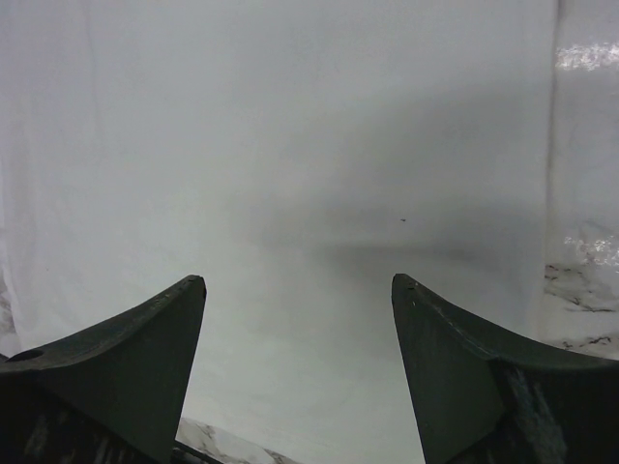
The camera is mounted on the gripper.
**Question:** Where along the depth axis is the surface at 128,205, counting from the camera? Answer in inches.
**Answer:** 10.4 inches or so.

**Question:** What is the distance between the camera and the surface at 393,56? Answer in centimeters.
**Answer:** It's roughly 15.3 centimeters from the lens.

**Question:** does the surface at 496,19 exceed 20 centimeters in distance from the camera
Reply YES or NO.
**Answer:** NO.

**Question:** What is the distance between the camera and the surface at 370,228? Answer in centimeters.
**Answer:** 18.0 centimeters or so.

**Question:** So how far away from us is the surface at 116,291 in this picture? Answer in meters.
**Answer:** Looks like 0.302 meters.

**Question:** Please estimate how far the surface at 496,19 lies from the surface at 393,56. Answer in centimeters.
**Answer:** Roughly 3.8 centimeters in a straight line.

